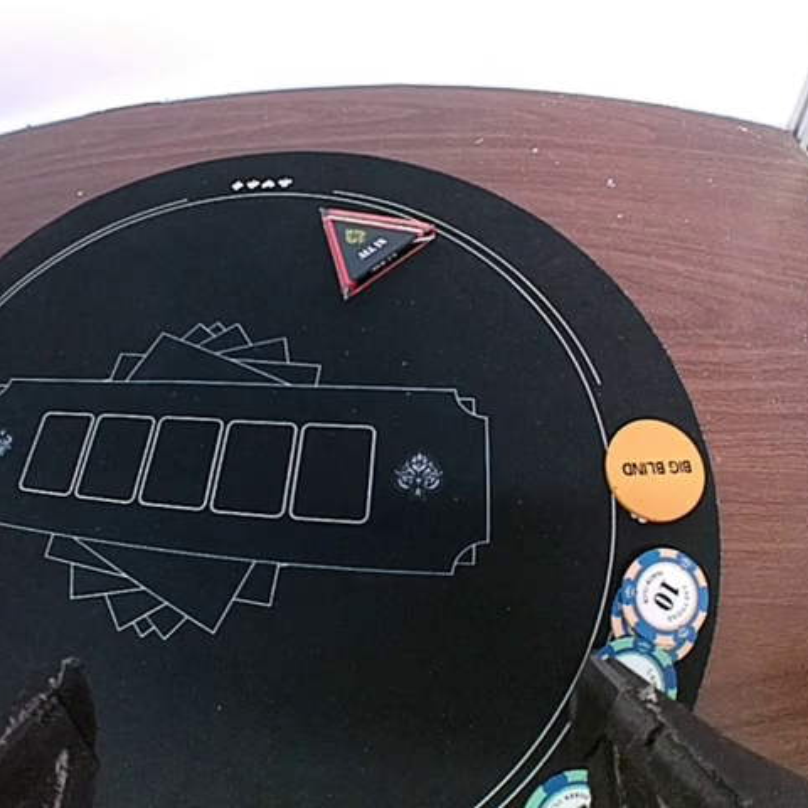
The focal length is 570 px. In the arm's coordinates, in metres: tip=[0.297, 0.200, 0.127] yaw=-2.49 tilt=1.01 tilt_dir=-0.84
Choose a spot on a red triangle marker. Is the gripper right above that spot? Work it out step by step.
Red triangle marker: pixel (367, 244)
Going straight down, the gripper lands at: (379, 722)
Gap right in the image: about 0.007 m, ignoring height (the point only appears left of the landing spot because of the viewpoint)
Gap up in the image: about 0.238 m
Image right, in the arm's axes = (cos(yaw), sin(yaw)) = (cos(-2.49), sin(-2.49)) = (-0.795, -0.606)
Image up, in the arm's axes = (-sin(yaw), cos(yaw)) = (0.606, -0.795)
Move = gap right * image right + gap up * image up = 0.007 * (-0.795, -0.606) + 0.238 * (0.606, -0.795) = (0.139, -0.193) m
Goal = tip + move = (0.297, 0.200) + (0.139, -0.193) = (0.436, 0.007) m
Distance to move = sqrt(0.139^2 + (-0.193)^2) = 0.238 m
Lined up (within 0.02 m)? 0.238 >= 0.02, so no
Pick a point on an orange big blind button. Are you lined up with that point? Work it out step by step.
Orange big blind button: pixel (655, 472)
Going straight down, the gripper lands at: (379, 722)
Gap right in the image: about 0.126 m
Gap up in the image: about 0.090 m
Image right, in the arm's axes = (cos(yaw), sin(yaw)) = (cos(-2.49), sin(-2.49)) = (-0.795, -0.606)
Image up, in the arm's axes = (-sin(yaw), cos(yaw)) = (0.606, -0.795)
Move = gap right * image right + gap up * image up = 0.126 * (-0.795, -0.606) + 0.090 * (0.606, -0.795) = (-0.046, -0.148) m
Goal = tip + move = (0.297, 0.200) + (-0.046, -0.148) = (0.251, 0.052) m
Distance to move = sqrt((-0.046)^2 + (-0.148)^2) = 0.155 m
Lined up (within 0.02 m)? 0.155 >= 0.02, so no
